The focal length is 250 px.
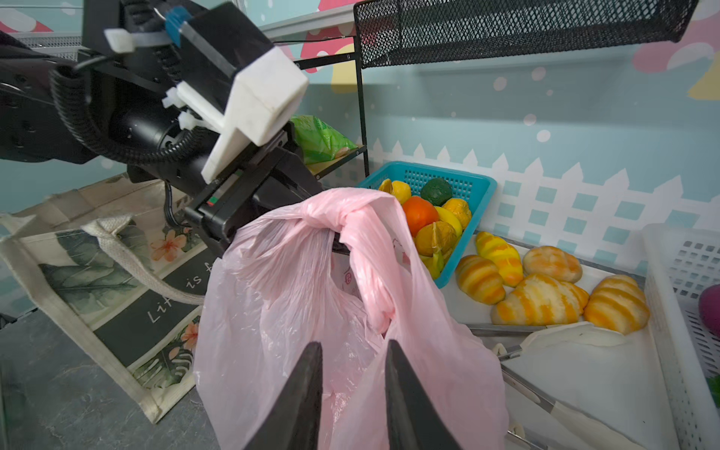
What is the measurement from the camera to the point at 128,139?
183 mm

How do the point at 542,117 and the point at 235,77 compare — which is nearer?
the point at 235,77

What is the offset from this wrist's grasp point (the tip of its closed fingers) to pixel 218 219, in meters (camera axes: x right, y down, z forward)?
(-0.080, -0.048, 0.057)

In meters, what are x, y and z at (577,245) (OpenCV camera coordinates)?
(0.453, 0.057, 0.509)

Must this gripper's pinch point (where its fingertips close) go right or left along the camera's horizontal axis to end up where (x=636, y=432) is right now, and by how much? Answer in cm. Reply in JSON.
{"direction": "right", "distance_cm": 30.3}

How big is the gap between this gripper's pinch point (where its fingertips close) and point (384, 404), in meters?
0.029

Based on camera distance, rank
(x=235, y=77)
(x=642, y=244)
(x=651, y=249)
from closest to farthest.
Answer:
(x=235, y=77) < (x=651, y=249) < (x=642, y=244)

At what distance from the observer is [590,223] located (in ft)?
1.578

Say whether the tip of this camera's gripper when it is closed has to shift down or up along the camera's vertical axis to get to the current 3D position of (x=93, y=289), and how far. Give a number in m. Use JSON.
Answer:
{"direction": "down", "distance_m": 0.023}

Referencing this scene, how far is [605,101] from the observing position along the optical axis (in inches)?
15.75

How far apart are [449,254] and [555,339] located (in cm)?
17.9

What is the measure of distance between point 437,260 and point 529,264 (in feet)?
0.579

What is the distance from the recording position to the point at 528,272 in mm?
435

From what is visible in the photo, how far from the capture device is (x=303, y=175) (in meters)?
0.183

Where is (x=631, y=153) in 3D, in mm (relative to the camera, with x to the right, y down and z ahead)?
(451, -93, 408)

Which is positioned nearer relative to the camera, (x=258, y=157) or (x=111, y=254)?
(x=258, y=157)

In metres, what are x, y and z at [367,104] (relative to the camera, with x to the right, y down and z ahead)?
(0.035, -0.270, 0.657)

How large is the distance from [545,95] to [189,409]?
27.99 inches

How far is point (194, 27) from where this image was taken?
95 mm

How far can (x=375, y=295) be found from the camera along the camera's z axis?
4.34 inches

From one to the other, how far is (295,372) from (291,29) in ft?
2.506

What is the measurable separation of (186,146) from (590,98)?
1.867ft

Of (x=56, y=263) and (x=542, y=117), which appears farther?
(x=542, y=117)

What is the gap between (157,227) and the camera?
0.294 meters

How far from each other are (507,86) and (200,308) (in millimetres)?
624

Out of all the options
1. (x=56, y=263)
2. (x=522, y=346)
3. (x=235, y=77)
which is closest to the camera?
(x=235, y=77)

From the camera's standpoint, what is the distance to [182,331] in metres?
0.339
